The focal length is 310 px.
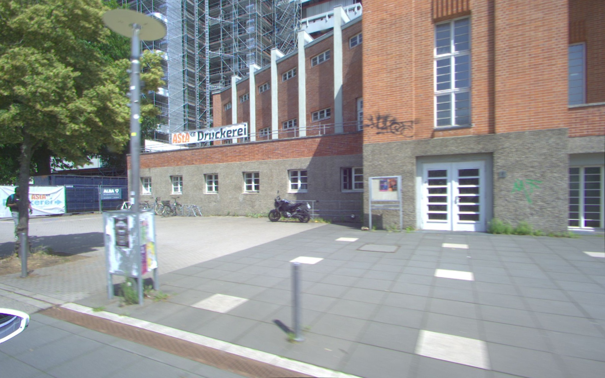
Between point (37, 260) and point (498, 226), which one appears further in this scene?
point (498, 226)

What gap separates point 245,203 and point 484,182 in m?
12.0

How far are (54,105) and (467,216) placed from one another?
11.7m

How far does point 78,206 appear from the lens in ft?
71.1

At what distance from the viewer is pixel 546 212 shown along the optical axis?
9.19 metres

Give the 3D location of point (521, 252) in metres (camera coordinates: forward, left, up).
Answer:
(7.24, -5.11, -1.29)

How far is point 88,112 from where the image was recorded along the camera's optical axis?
6934 mm

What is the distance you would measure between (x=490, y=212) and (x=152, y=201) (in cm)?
1964

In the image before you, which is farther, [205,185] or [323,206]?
[205,185]

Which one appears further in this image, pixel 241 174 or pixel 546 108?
pixel 241 174

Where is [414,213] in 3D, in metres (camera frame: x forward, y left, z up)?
(10.86, -3.92, -0.63)

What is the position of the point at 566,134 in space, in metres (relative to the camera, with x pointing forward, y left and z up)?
(8.95, -7.61, 1.68)

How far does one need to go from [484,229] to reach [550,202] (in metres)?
1.90

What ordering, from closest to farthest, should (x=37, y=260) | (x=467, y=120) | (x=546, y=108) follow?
1. (x=37, y=260)
2. (x=546, y=108)
3. (x=467, y=120)

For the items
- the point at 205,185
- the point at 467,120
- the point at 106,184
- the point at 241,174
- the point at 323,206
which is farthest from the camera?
the point at 106,184

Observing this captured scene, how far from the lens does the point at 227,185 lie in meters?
18.3

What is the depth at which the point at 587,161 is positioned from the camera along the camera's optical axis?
35.2 feet

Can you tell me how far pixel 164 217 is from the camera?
1763 cm

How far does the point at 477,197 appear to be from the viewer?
1032 centimetres

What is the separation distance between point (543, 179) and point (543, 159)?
0.58 m

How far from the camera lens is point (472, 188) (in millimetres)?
10380

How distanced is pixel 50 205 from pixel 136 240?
67.8 ft

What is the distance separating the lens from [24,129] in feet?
24.1
